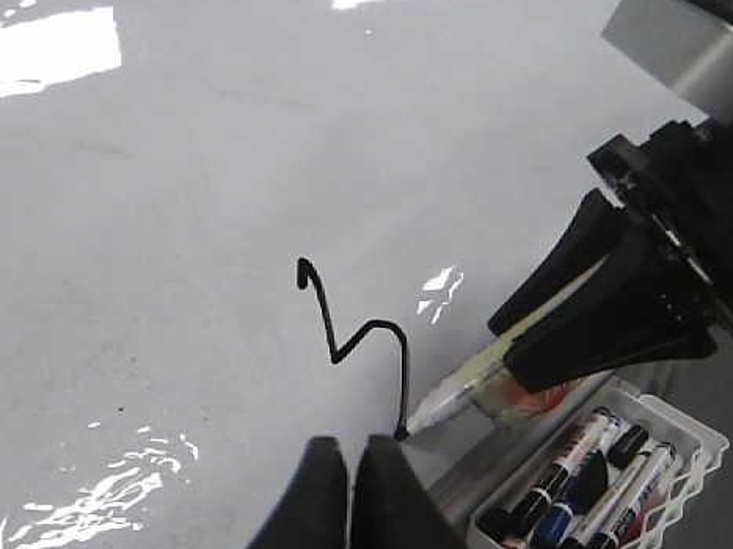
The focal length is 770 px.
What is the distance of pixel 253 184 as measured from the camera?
327 mm

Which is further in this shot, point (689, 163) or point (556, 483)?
point (556, 483)

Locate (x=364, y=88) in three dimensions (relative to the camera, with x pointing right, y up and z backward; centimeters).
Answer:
(-0.1, 9.2, -38.2)

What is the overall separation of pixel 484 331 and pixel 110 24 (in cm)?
21.9

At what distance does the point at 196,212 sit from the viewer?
0.307m

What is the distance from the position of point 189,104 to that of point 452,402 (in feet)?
0.539

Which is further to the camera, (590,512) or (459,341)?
(590,512)

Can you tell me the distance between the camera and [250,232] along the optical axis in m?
0.319

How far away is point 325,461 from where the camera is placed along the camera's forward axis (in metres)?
0.100

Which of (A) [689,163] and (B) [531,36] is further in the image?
(B) [531,36]

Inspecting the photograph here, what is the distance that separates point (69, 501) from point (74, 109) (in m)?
0.141

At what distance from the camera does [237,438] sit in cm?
29.0

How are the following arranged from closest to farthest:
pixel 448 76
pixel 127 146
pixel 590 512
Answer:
pixel 127 146 < pixel 448 76 < pixel 590 512

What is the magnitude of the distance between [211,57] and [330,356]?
0.138m

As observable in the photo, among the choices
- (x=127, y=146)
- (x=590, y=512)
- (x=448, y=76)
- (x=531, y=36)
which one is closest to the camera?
(x=127, y=146)

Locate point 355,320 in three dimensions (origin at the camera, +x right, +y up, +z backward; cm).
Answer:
(-0.5, -2.0, -33.9)

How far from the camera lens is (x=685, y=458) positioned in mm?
579

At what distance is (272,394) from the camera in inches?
11.95

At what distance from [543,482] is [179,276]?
1.124ft

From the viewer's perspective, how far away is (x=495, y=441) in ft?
1.201

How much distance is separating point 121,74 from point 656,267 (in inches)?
8.39

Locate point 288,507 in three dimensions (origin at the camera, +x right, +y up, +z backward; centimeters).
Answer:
(-0.9, -2.7, -8.8)

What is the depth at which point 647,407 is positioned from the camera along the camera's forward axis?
600 mm
